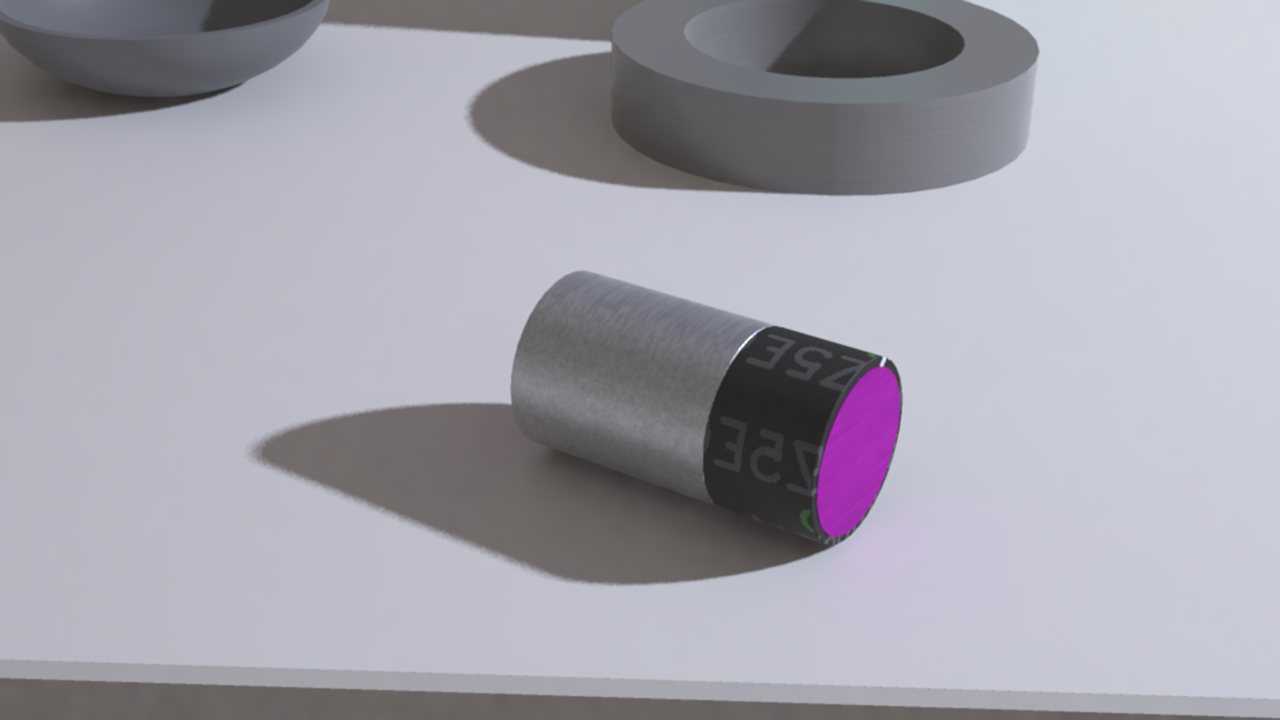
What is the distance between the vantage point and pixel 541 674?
0.275 meters

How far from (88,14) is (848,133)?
0.799 ft

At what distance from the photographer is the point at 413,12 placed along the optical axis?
591mm

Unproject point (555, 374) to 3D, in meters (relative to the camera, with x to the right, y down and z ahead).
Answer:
(-0.015, 0.003, 0.315)

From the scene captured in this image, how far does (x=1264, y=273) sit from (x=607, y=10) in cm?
25.7

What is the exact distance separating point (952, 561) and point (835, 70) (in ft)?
0.855

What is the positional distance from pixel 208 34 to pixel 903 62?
0.641 ft

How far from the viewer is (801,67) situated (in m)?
0.537

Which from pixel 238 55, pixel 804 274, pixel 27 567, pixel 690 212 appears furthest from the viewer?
pixel 238 55

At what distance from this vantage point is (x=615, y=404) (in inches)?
12.16

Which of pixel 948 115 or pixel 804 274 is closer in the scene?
pixel 804 274

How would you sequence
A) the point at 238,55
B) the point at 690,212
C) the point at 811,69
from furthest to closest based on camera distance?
1. the point at 811,69
2. the point at 238,55
3. the point at 690,212

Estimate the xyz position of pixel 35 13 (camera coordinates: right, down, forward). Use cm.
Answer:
(-17.6, -10.1, 53.0)

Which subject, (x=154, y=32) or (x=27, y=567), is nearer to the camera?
(x=27, y=567)

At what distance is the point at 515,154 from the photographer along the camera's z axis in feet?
1.558

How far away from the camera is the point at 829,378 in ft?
0.965

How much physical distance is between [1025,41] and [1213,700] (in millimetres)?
259

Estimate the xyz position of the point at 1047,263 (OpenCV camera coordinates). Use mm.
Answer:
(94, -22, 417)

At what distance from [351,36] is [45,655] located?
324 millimetres

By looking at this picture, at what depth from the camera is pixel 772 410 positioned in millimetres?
294

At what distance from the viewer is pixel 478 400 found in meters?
0.353

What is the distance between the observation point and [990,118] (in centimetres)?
46.0

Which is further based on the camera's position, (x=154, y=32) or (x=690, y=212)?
(x=154, y=32)
